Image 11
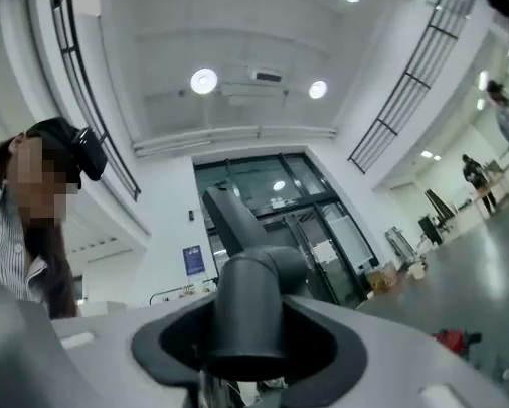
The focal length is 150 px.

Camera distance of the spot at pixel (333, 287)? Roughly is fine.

2.6 m

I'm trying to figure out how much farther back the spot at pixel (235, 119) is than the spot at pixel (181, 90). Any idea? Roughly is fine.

1.0 m

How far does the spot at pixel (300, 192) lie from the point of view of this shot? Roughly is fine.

4.0 m

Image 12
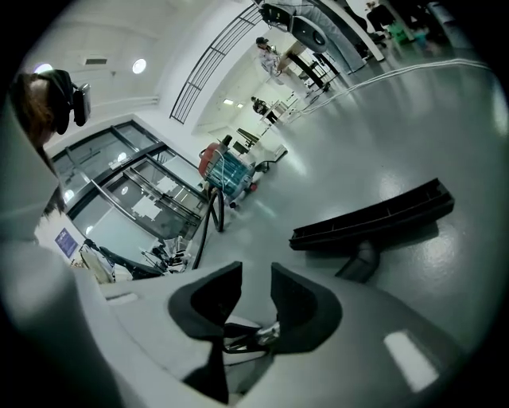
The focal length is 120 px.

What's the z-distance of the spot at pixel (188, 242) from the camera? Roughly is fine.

2.0 m

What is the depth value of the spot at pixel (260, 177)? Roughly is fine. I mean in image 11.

4.1 m

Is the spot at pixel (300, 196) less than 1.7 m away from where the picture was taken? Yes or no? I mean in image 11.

no

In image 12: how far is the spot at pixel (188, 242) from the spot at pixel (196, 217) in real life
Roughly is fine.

1.1 m

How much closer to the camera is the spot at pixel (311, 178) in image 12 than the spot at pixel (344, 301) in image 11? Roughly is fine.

2.0 m

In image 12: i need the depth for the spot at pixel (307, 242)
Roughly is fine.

0.2 m

